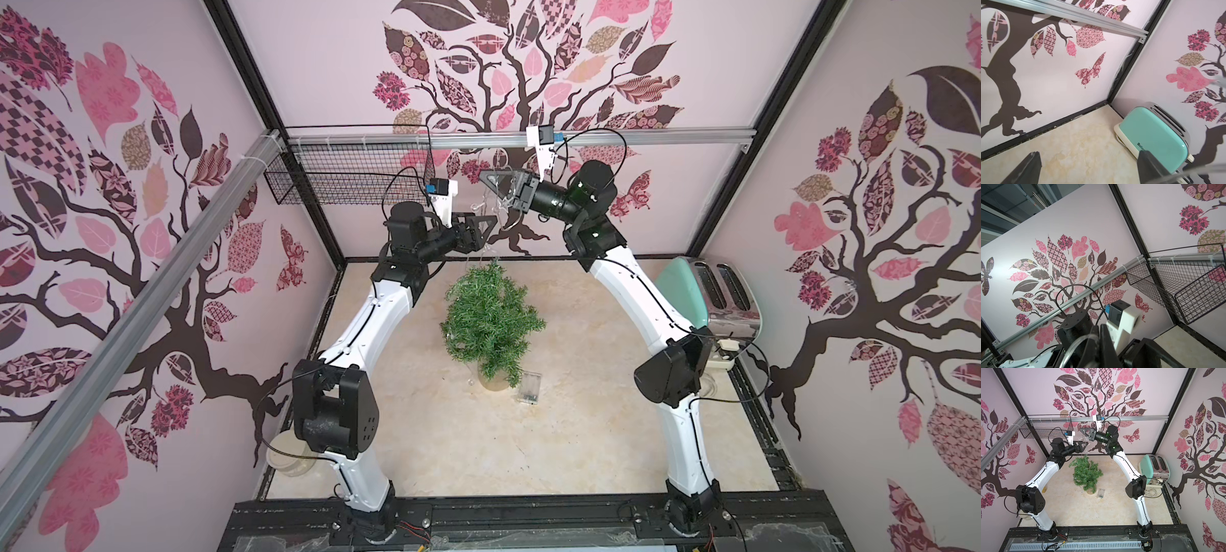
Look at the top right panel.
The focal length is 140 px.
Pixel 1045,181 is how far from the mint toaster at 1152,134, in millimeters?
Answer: My estimate is 422 millimeters.
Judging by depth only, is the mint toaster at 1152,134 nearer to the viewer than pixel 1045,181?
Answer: no
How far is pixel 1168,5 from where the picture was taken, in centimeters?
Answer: The depth is 67.5 centimeters.
